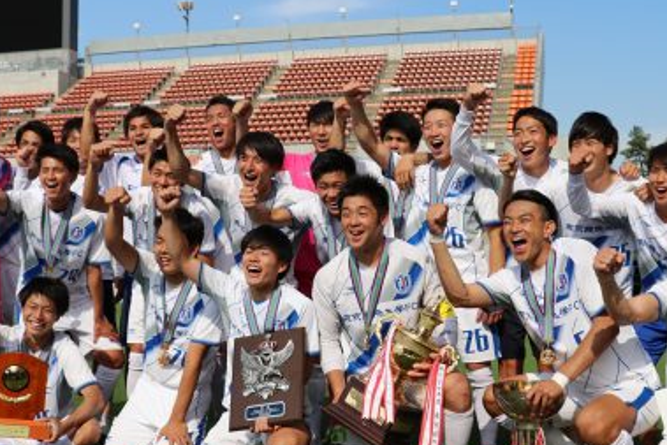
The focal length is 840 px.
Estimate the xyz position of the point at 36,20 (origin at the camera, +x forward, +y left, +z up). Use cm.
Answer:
(3233, 1098, 747)

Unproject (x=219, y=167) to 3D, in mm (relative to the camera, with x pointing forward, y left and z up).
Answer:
(5627, 752, 357)

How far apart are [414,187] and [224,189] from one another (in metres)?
1.20

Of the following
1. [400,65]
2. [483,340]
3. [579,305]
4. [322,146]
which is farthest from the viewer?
[400,65]

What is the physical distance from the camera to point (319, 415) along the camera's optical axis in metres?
4.80

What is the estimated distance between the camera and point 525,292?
13.2 feet

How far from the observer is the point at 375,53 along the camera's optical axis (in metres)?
34.4

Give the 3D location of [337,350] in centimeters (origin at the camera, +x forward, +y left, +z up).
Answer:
(434, -2, -67)

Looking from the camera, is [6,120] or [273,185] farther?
[6,120]

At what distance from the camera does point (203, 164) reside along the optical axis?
5672mm

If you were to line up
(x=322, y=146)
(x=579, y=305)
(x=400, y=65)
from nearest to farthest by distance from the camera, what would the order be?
(x=579, y=305)
(x=322, y=146)
(x=400, y=65)

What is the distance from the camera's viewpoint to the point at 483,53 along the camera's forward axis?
32.2m

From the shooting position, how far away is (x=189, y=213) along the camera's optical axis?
199 inches

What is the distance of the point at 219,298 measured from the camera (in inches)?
186

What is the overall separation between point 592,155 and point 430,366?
1626 mm

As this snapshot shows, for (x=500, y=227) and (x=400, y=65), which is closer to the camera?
(x=500, y=227)

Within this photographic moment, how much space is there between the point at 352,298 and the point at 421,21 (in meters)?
31.4

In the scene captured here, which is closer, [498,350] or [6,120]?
[498,350]

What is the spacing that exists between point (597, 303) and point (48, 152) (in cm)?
355

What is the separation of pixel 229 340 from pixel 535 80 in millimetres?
26653

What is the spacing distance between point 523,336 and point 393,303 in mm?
989

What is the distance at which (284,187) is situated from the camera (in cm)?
534

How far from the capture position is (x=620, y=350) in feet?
12.9
